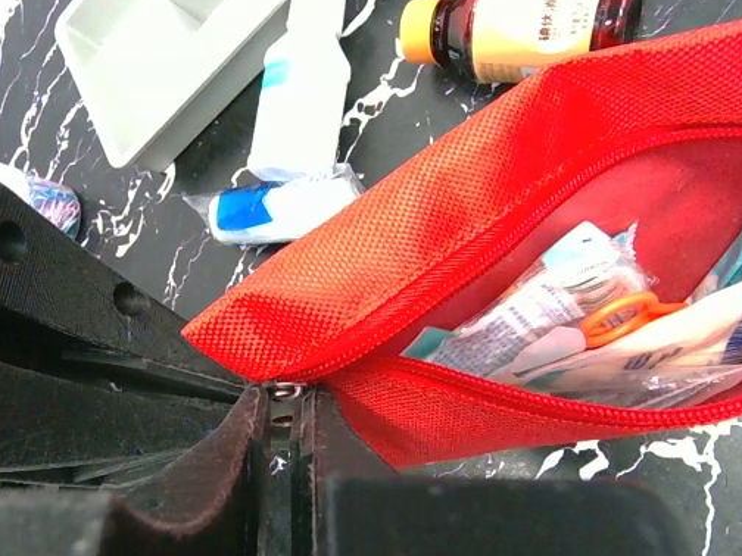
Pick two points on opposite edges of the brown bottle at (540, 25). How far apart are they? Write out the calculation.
Actual size: about 10.0 cm
Endpoints: (399, 36), (639, 18)
Size in the image = sqrt((639 - 399)^2 + (36 - 18)^2) = 241 px
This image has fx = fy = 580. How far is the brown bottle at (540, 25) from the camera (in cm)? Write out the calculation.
Distance = focal length * actual size / size in the image = 580 * 10.0 / 241 = 24.1 cm
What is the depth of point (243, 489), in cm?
8.0
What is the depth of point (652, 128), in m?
0.121
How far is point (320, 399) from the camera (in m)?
0.125
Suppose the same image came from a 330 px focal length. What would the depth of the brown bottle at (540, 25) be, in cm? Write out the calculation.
Distance = focal length * actual size / size in the image = 330 * 10.0 / 241 = 13.7 cm
